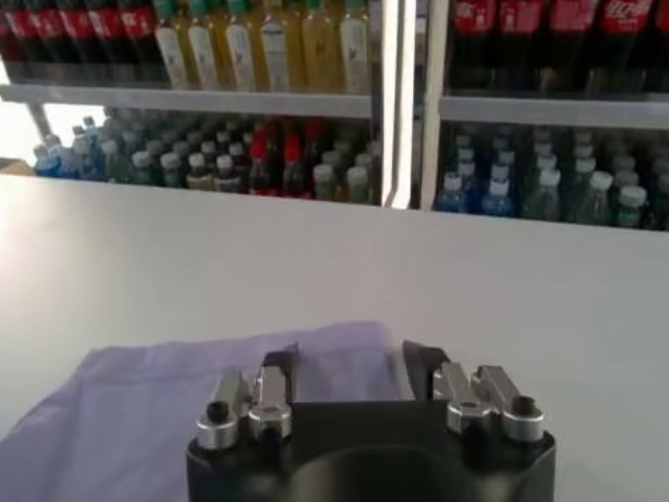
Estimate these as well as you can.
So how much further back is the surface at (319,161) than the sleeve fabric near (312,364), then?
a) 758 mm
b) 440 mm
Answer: a) 758 mm
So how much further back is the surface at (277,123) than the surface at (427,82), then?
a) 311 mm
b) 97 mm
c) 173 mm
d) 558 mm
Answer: a) 311 mm
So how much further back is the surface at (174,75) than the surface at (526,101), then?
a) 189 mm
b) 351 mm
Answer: a) 189 mm
